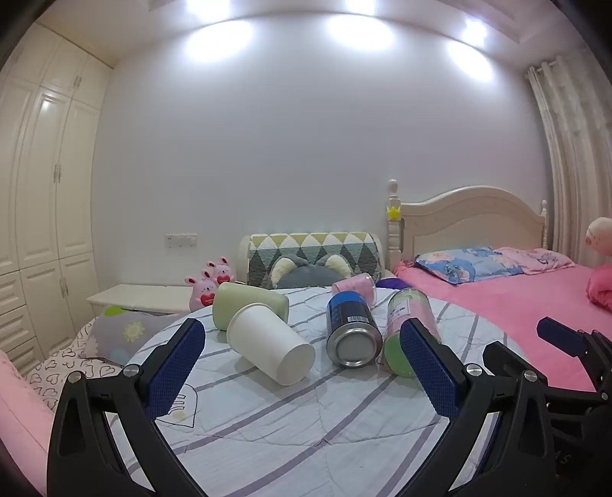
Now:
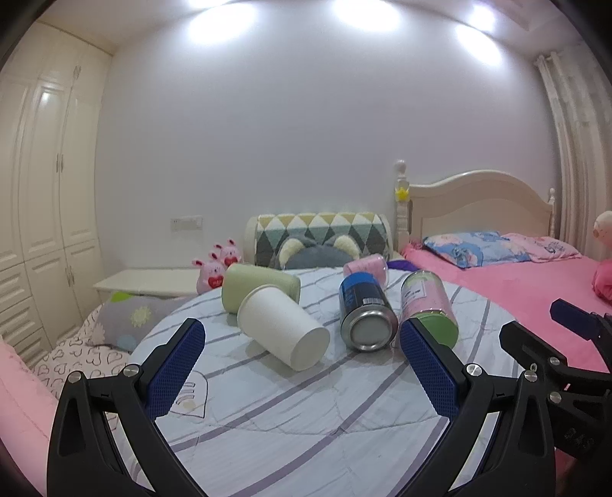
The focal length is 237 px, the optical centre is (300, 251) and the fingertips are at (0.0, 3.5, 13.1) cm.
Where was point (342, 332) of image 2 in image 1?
[328, 349]
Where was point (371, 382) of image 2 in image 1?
[355, 397]
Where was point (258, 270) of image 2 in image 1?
[248, 288]
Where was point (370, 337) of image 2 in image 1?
[355, 354]
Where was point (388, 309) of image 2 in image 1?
[373, 326]
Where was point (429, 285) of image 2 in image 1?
[414, 303]
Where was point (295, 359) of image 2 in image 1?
[280, 375]
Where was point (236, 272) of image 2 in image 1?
[226, 291]
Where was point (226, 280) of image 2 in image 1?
[217, 298]
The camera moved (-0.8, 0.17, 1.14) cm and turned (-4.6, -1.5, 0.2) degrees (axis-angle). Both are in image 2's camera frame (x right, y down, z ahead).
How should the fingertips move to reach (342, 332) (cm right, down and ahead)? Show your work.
In image 1: (328, 349)
Lens distortion: small
Without the rotation = (328, 349) rotated by (4.6, 1.5, -0.2) degrees = (334, 328)
Parallax in x = 334 − 342 = -8 px, too small to triangulate
Depth by eye ≈ 24.3 cm
Right of the camera ≈ 4.6 cm
Down from the camera ≈ 8.8 cm
Offset = (right, down, depth) − fingertips = (4.6, 8.8, 24.3) − (0.0, 3.5, 13.1) = (4.6, 5.3, 11.2) cm
Between the fingers? no
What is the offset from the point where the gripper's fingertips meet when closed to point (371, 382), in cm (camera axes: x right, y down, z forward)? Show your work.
In image 1: (355, 397)
Lens distortion: too large to triangulate
Depth by eye ≈ 19.3 cm
Right of the camera ≈ 6.7 cm
Down from the camera ≈ 12.5 cm
Offset = (right, down, depth) − fingertips = (6.7, 12.5, 19.3) − (0.0, 3.5, 13.1) = (6.7, 9.0, 6.2) cm
Between the fingers? no
